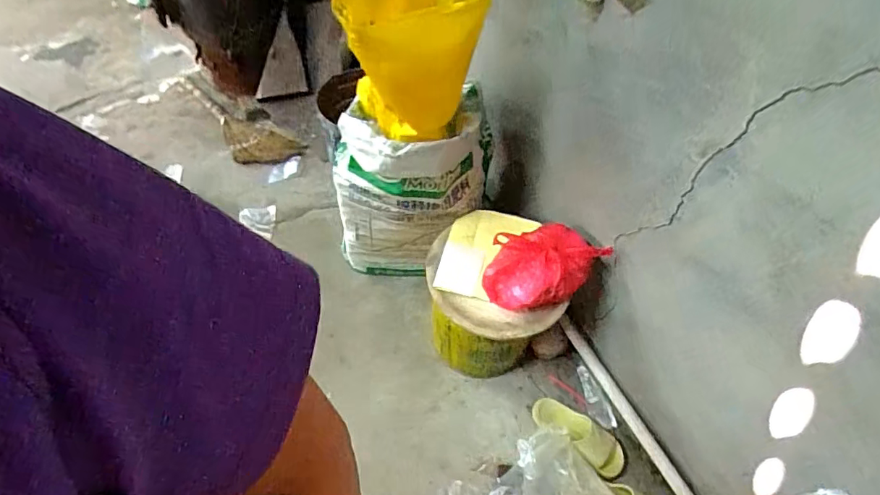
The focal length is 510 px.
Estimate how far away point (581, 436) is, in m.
1.198
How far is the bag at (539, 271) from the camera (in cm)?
107.4
